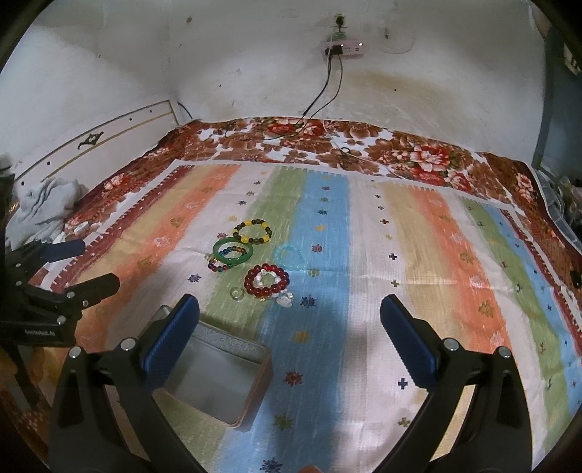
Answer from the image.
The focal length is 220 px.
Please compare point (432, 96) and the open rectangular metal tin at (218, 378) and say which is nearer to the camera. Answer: the open rectangular metal tin at (218, 378)
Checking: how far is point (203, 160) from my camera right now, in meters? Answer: about 0.765 meters
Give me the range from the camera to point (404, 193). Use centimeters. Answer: about 58.0 centimeters
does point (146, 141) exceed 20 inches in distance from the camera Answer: yes
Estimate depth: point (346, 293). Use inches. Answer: about 12.8 inches
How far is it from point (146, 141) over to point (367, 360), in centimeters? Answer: about 123.7 centimeters
